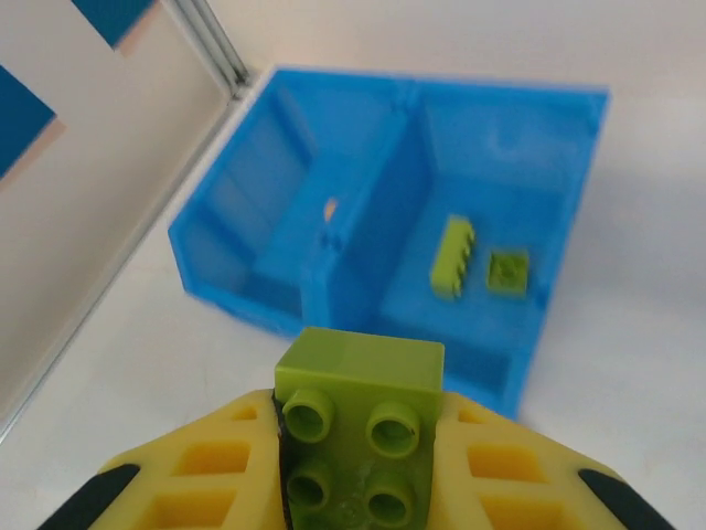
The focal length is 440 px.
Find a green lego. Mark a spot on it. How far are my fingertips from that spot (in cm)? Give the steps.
Where the fingertips would meet: pixel (357, 420), depth ≈ 9.4 cm
Green lego: pixel (356, 394), depth ≈ 7.9 cm
Forward = object depth − fingertip depth = 7.9 − 9.4 = -1.5 cm
Right of the fingertips ≈ 0.0 cm
Down from the fingertips ≈ -1.0 cm
Total distance = √(forward² + right² + down²) = √((-1.5)² + 0.0² + (-1.0)²) = 1.8 cm
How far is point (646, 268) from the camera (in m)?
0.355
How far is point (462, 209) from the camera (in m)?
0.426
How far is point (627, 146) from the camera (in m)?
0.412
